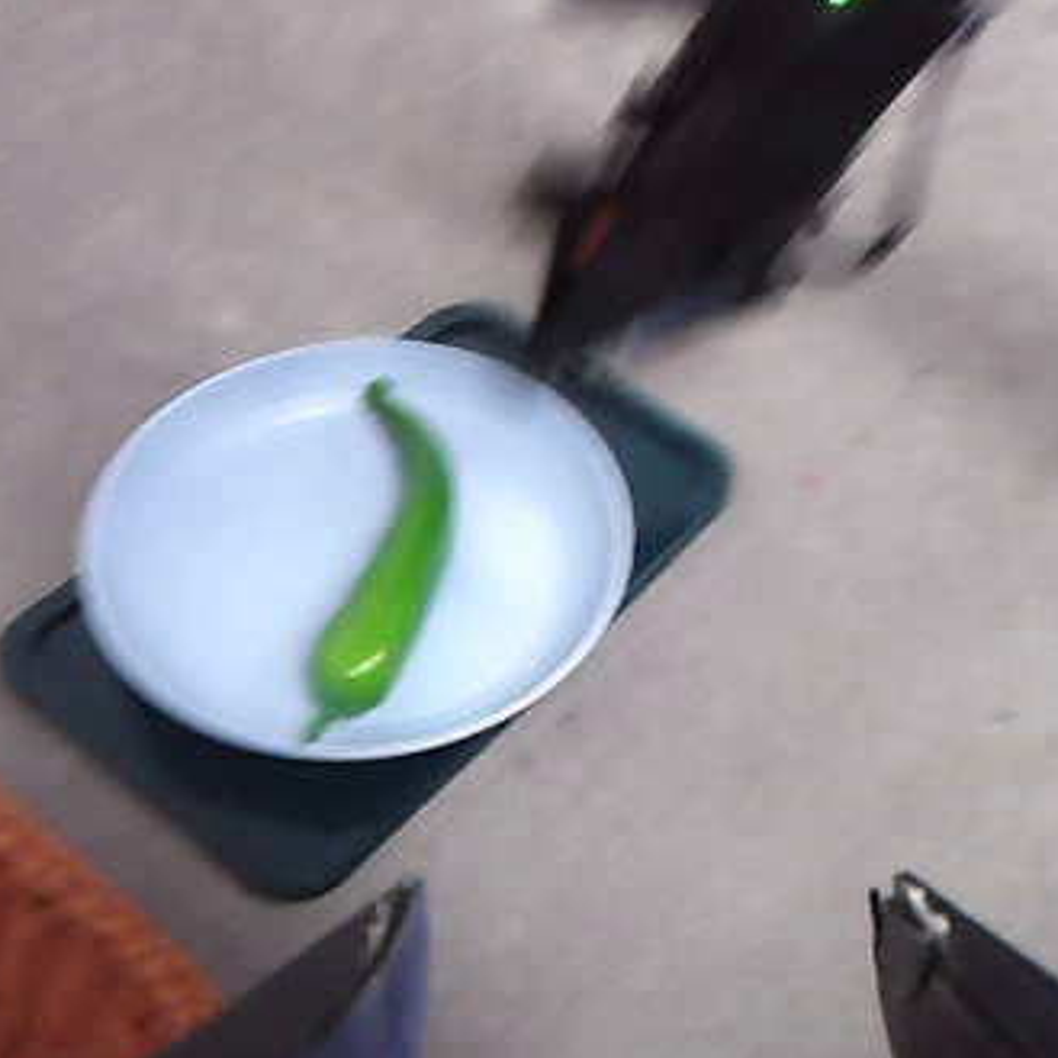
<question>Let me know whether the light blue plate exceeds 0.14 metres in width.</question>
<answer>yep</answer>
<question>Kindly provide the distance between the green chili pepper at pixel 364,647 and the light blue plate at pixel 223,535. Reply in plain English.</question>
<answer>Estimated: 0.096 metres.</answer>
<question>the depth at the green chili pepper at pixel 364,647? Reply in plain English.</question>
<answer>It's about 0.523 metres away.</answer>
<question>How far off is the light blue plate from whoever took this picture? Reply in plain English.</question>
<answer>0.576 metres or so.</answer>
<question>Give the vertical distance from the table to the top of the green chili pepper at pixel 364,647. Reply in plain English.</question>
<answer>It reaches 0.026 metres.</answer>
